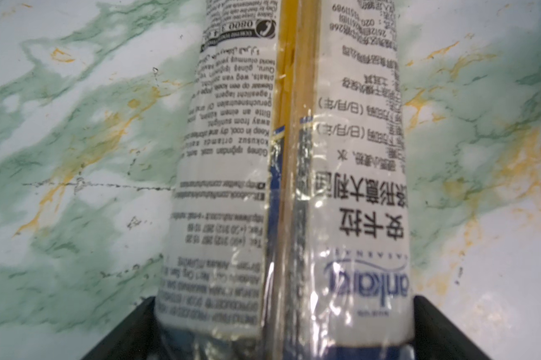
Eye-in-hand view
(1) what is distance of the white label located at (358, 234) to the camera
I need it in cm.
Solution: 8.1
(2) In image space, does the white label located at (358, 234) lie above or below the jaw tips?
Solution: above
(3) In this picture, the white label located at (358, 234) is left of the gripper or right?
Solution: right
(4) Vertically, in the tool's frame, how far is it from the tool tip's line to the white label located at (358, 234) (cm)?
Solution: up: 3.3
